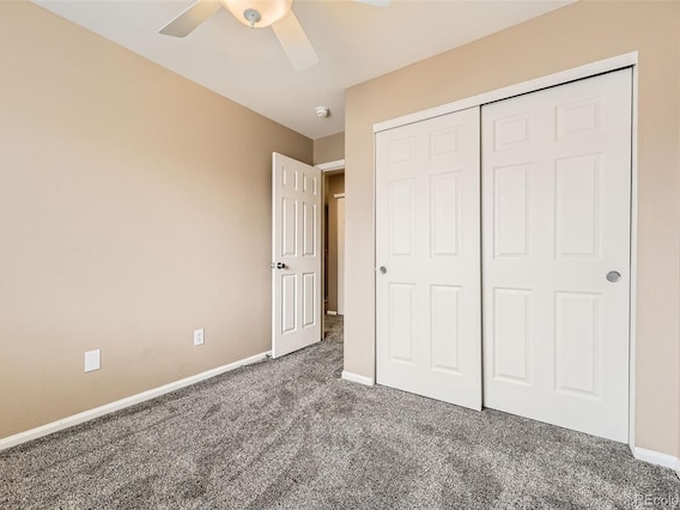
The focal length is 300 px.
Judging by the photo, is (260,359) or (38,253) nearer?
(38,253)

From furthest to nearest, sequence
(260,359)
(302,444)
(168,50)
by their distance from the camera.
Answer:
(260,359) → (168,50) → (302,444)

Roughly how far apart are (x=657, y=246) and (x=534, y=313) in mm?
635

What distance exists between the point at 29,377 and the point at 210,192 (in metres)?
1.64

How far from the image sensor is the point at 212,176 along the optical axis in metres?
2.53

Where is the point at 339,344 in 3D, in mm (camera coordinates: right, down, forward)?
(-18, 1004, 3369)

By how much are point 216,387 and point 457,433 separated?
1.71m

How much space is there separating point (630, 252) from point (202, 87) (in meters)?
3.07

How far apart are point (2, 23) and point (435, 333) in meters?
3.07

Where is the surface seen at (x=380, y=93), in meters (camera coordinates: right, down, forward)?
(0.30, -1.25, 2.35)

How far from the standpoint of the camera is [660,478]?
1.38m

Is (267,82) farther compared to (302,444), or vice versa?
(267,82)

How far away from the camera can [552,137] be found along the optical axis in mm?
1783

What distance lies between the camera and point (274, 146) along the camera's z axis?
10.3 ft

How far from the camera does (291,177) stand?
10.1 ft

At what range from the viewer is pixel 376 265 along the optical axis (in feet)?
7.85

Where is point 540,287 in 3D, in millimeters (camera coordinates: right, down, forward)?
(1184, 196, 1826)

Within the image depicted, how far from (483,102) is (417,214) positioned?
0.81 m

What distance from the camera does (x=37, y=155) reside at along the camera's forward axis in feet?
5.27

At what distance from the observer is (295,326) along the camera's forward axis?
310 cm

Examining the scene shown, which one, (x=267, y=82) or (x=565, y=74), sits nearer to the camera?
(x=565, y=74)

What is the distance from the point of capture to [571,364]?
1.74 m

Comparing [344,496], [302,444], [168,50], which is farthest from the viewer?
[168,50]
